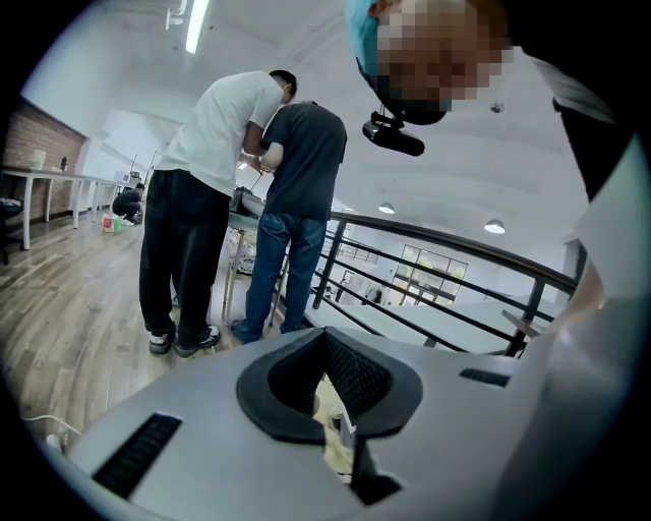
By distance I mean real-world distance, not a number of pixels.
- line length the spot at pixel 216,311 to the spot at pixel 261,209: 0.860 metres
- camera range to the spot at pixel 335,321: 1.274 metres
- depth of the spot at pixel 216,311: 1.007 metres
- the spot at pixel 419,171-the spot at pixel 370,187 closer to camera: the spot at pixel 419,171
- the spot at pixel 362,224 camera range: 1.122 metres
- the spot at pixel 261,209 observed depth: 0.924 metres
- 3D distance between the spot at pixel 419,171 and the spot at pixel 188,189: 5.107 metres
